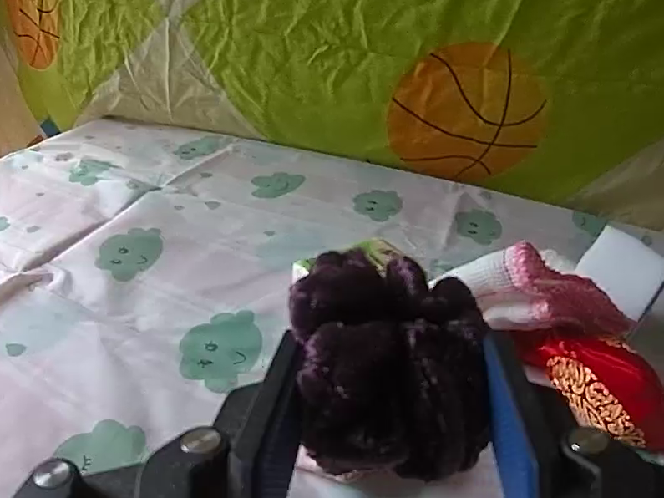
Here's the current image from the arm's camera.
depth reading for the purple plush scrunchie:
104 mm
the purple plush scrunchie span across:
39 mm
